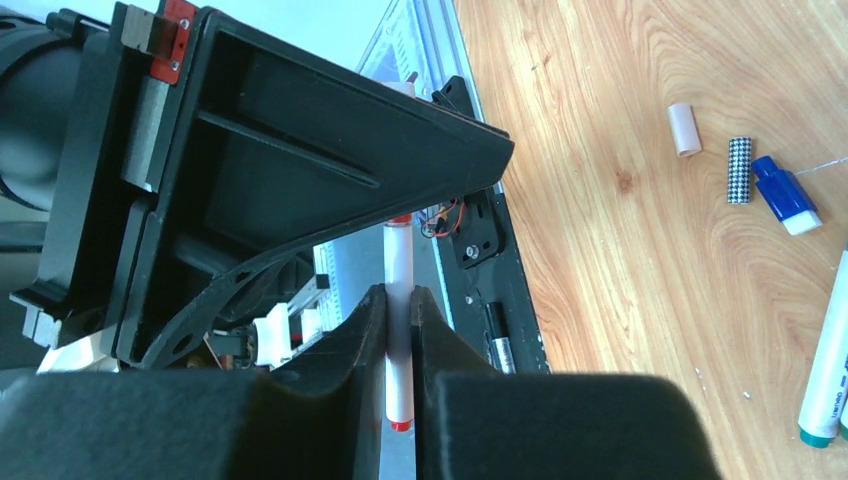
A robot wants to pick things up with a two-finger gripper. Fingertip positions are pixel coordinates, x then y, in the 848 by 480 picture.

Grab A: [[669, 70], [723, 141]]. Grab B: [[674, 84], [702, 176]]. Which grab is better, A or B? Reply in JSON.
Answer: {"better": "B", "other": "slips"}

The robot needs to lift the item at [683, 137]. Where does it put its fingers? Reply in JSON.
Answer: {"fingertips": [[659, 139], [718, 118]]}

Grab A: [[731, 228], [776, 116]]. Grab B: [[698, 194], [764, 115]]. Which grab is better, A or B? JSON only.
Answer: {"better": "A", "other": "slips"}

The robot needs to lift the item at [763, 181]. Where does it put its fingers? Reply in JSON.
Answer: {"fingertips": [[721, 224], [811, 151]]}

